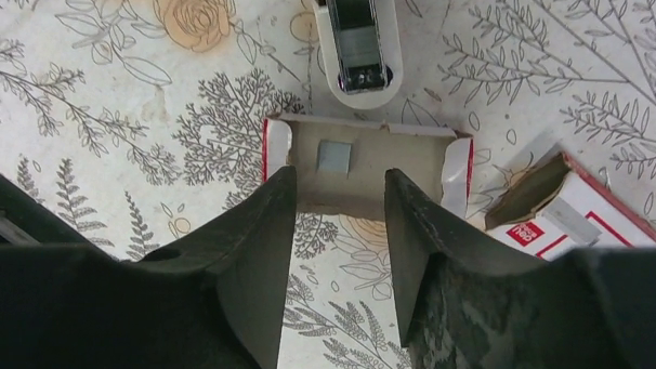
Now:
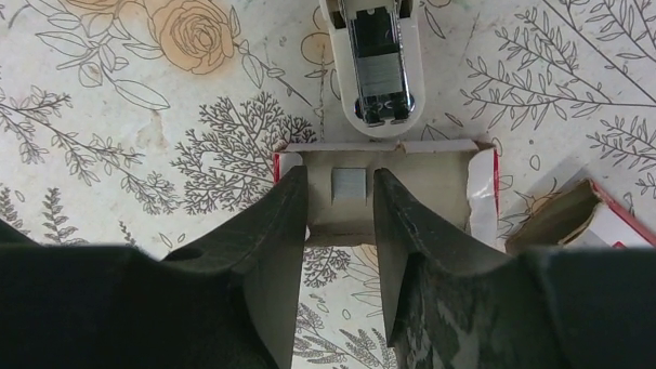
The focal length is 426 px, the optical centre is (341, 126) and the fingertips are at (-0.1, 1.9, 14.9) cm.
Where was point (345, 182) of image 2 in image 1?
[331, 155]
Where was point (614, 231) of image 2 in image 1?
[588, 203]
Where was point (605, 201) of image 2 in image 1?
[581, 176]
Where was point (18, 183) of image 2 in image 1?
[36, 154]
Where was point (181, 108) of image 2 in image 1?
[182, 84]
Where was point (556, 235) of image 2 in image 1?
[531, 205]
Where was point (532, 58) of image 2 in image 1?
[504, 36]
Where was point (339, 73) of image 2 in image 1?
[323, 47]
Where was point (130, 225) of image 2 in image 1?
[134, 195]
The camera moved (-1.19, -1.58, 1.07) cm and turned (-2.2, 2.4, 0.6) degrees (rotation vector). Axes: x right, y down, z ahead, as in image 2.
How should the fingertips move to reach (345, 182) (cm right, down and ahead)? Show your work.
In image 1: (331, 155)
Lens distortion: small
Without the rotation = (331, 155) rotated by (2.2, -2.4, -0.6) degrees = (313, 139)
Shift in y = 139 - 182 = -43 px
Pixels from centre = 139 - 126 = 13 px
Depth = (focal length * move down - pixels from centre * move ahead) / shift = (426 * (-1.58) - 13 * 1.07) / (-43) = (-673.08 - 13.91) / (-43) = -686.99 / (-43) = 16.0 cm
Right of the camera = (x - centre x) * depth / focal length = (345 - 341) * 16.0 / 426 = 0.2 cm
Down from the camera = (y - centre y) * depth / focal length = (182 - 126) * 16.0 / 426 = 2.1 cm
From the fingertips = (right, down, depth) - fingertips = (0.2, 2.1, 16.0) - (-0.1, 1.9, 14.9) = (0.3, 0.2, 1.1) cm
Between the fingers? yes
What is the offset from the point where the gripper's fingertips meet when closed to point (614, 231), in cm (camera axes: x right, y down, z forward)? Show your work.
In image 1: (588, 203)
Lens distortion: small
Without the rotation = (588, 203) rotated by (2.2, -2.4, -0.6) degrees = (564, 182)
Shift in x = 564 - 614 = -50 px
Pixels from centre = 564 - 341 = 223 px
Depth = (focal length * move right - pixels from centre * move ahead) / shift = (426 * (-1.19) - 223 * 1.07) / (-50) = (-506.94 - 238.61) / (-50) = -745.55 / (-50) = 14.9 cm
Right of the camera ≈ 9.7 cm
Down from the camera ≈ 3.7 cm
From the fingertips = (right, down, depth) - fingertips = (9.7, 3.7, 14.9) - (-0.1, 1.9, 14.9) = (9.8, 1.8, 0.0) cm
Between the fingers? no
